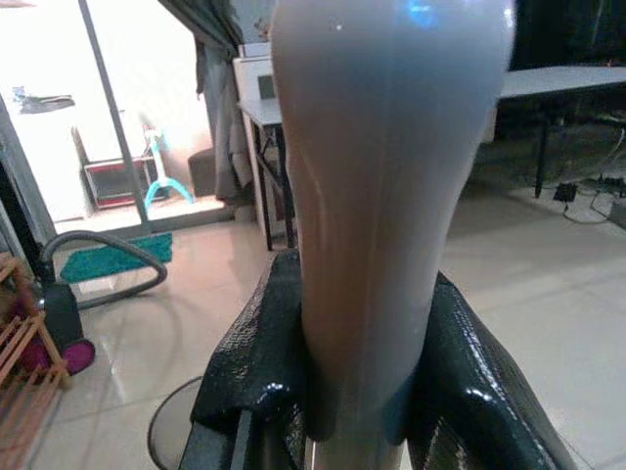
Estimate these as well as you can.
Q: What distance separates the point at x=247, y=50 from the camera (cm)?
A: 146.1 cm
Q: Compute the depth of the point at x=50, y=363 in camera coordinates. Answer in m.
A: 1.077 m
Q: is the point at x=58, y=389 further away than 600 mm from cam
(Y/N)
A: Y
